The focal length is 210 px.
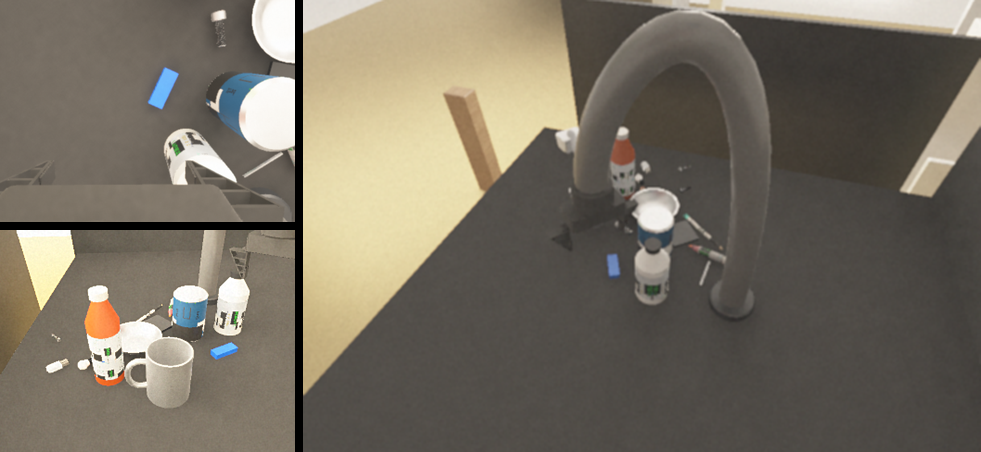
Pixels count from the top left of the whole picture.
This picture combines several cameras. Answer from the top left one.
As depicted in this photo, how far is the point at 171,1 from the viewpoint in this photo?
0.273 metres

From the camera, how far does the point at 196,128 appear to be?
0.319m

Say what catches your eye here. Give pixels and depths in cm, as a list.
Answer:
- bolt (219, 26): 27.1 cm
- block (162, 87): 29.1 cm
- can (262, 108): 20.0 cm

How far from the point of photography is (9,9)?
0.266 metres

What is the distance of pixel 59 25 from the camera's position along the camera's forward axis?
274mm

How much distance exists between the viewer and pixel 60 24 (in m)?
0.274

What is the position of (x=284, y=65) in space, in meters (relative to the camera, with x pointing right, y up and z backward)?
(0.194, 0.065, -0.295)

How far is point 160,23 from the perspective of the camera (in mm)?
279

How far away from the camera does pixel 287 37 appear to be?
0.288 m

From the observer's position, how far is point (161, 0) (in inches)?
10.70
